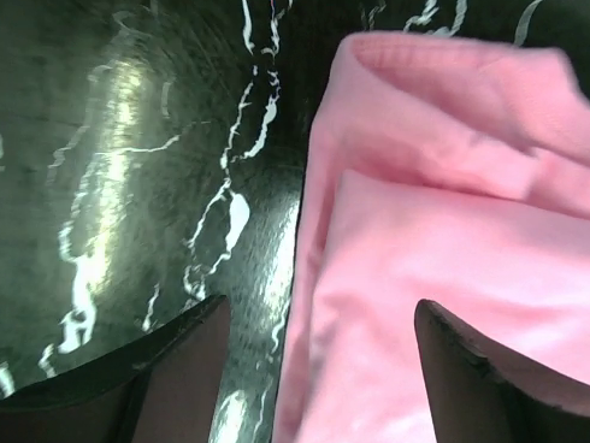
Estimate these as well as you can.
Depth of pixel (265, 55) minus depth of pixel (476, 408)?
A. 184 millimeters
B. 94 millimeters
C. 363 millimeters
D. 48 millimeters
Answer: B.
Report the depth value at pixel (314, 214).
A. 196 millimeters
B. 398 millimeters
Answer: A.
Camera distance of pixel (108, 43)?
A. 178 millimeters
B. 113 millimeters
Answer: A.
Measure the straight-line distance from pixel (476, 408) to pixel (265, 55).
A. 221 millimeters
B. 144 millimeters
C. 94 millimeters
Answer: B.
